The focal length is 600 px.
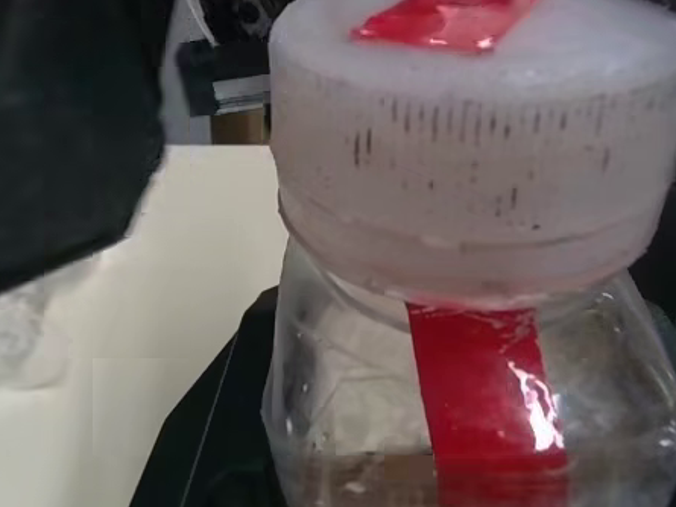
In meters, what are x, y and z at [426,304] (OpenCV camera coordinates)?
(0.009, 0.005, 0.060)

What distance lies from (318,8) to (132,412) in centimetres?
33.2

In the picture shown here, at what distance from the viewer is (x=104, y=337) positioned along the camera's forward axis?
1.307 ft

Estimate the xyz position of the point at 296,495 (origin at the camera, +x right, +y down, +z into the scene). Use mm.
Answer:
(-4, 24, 61)

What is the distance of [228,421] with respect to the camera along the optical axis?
0.065 metres

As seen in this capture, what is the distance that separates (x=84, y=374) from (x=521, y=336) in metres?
0.365

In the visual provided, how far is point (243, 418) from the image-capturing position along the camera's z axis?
6.5 cm

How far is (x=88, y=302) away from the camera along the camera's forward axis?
1.389 ft

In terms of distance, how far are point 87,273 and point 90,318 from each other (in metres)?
0.047

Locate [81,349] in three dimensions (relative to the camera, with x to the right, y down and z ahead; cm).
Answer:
(-16.0, 6.0, 39.0)

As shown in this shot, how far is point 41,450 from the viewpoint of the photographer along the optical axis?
335 millimetres

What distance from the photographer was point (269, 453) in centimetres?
6.1

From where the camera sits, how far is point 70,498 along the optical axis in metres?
0.313

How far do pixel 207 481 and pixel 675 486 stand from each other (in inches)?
1.80

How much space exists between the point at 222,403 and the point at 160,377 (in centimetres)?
32.7

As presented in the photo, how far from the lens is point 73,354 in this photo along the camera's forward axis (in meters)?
0.387

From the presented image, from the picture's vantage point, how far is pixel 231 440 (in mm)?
63
